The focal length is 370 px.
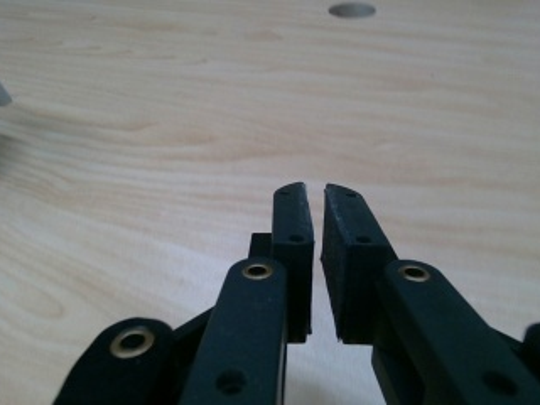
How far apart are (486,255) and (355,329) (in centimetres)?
11.6

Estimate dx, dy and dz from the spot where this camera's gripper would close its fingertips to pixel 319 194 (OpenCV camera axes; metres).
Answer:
(0.014, -0.011, 0.086)

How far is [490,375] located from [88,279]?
0.168 m

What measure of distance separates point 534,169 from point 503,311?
0.099 m

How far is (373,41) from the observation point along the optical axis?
12.97 inches

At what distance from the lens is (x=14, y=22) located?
0.431 metres

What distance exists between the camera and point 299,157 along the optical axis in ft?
0.725

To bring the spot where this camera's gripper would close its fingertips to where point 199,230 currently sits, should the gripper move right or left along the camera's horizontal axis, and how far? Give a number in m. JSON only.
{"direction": "left", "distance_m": 0.048}

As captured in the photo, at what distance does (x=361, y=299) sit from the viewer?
0.255ft

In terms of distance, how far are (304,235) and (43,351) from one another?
0.130 m

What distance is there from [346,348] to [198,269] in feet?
0.243

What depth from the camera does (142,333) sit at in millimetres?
61

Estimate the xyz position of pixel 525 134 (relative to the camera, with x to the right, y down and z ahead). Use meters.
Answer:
(0.160, -0.043, 0.221)

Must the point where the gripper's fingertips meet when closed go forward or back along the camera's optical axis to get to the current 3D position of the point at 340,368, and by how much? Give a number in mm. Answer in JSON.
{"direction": "forward", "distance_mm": 23}

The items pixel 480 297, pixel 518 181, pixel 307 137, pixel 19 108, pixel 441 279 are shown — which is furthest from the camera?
pixel 19 108

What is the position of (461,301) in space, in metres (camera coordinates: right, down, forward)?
(0.033, 0.017, 0.062)

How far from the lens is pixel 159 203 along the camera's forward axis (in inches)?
8.01

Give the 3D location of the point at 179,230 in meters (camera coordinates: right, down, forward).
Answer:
(-0.045, 0.014, 0.188)

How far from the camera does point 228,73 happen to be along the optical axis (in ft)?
1.001

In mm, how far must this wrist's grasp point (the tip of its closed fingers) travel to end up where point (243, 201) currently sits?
91

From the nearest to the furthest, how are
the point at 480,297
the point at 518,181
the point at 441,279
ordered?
the point at 441,279, the point at 480,297, the point at 518,181

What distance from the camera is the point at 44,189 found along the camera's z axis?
219 mm

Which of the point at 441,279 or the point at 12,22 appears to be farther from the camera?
the point at 12,22

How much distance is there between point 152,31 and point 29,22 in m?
0.162

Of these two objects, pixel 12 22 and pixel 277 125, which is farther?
pixel 12 22

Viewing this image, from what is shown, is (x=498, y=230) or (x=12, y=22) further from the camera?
(x=12, y=22)

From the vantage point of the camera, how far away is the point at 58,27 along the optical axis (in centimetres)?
41.0
